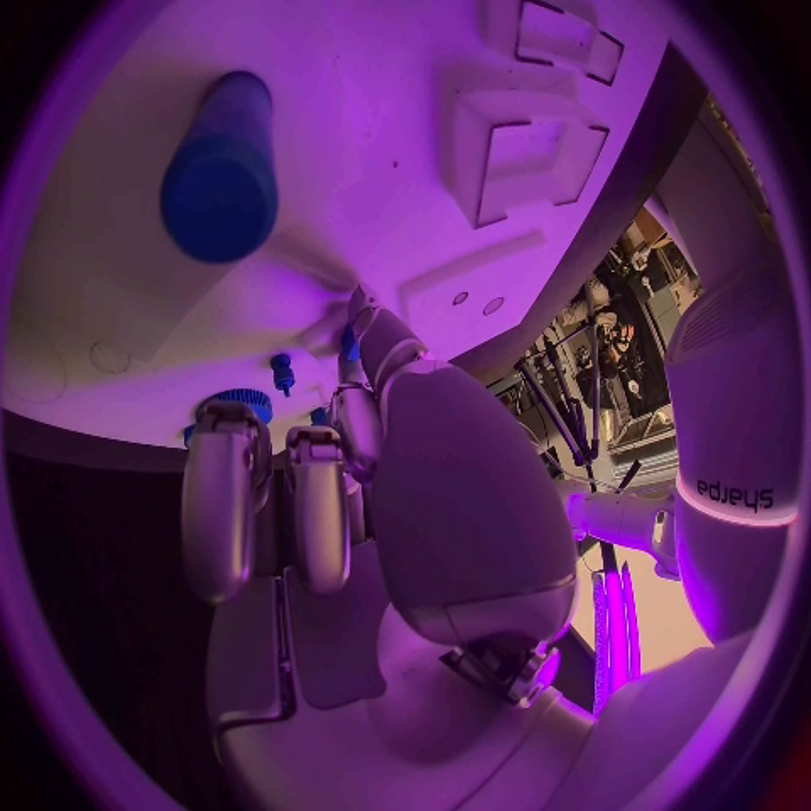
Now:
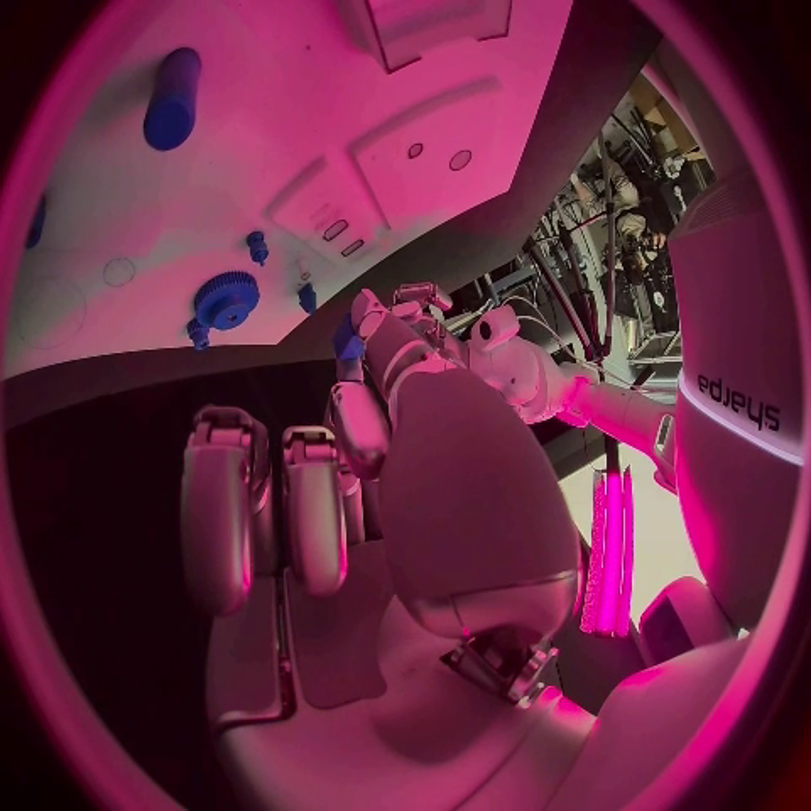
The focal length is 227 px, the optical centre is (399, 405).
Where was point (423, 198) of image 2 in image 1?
[450, 338]
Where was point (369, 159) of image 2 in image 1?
[418, 304]
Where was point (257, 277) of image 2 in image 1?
[272, 398]
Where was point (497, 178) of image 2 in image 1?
[513, 315]
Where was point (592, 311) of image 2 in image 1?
[579, 419]
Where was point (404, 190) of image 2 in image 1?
[438, 332]
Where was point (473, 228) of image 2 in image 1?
[480, 357]
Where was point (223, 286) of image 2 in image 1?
[235, 405]
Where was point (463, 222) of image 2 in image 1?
[473, 353]
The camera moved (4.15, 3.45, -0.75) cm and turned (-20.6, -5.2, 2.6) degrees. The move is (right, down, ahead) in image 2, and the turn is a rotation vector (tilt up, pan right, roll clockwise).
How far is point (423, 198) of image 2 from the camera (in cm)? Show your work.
Match in image 1: (450, 338)
Lens distortion: too large to triangulate
Estimated depth ≈ 18.6 cm
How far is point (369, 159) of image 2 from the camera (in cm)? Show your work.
Match in image 1: (418, 304)
Lens distortion: too large to triangulate
Estimated depth ≈ 11.9 cm
